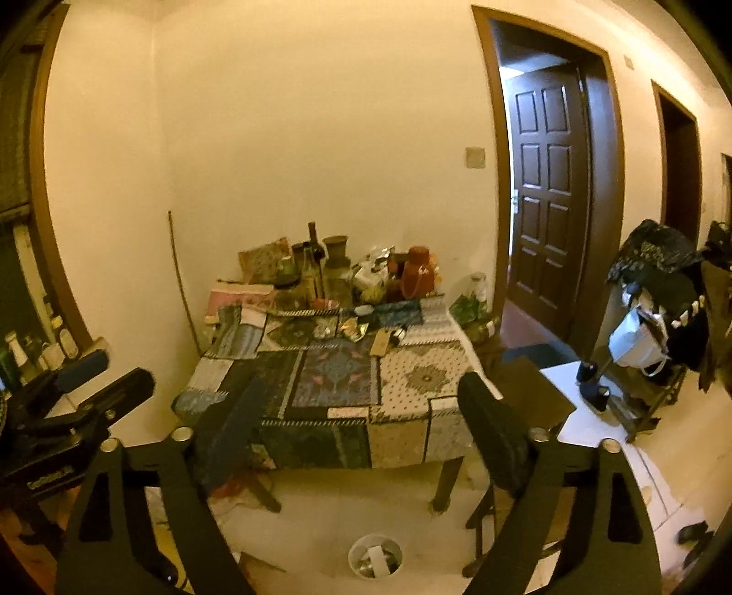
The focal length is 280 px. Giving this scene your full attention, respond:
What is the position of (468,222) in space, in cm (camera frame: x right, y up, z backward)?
(46.6, 34.0, -109.1)

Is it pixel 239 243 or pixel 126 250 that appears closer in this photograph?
pixel 126 250

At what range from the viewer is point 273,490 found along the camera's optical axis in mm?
997

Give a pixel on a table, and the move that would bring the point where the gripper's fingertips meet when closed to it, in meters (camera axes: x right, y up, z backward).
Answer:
[412,440], offset (0.119, -0.267, -0.431)

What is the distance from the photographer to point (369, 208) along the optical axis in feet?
3.551

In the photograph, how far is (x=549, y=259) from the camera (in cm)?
168.7

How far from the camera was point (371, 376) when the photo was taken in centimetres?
63.4

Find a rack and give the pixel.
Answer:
(659, 293)

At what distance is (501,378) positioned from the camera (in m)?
0.904

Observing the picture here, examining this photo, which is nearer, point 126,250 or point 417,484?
point 126,250

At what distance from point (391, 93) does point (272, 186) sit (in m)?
0.610

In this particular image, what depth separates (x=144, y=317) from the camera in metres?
0.934

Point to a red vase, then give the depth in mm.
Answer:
(417, 277), 834 mm

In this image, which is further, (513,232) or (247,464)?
(513,232)

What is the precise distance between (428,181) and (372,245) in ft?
1.163

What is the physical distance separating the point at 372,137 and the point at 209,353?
0.958m

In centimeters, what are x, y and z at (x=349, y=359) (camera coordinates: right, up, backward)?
(-2.2, -14.5, -70.1)

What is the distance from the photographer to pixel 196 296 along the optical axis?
4.161ft

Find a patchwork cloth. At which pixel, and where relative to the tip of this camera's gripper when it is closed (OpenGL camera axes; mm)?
[339,380], offset (-44, -144, -507)

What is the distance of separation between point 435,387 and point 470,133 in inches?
38.36

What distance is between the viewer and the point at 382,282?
1.051 meters

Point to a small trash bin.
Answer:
(375, 556)
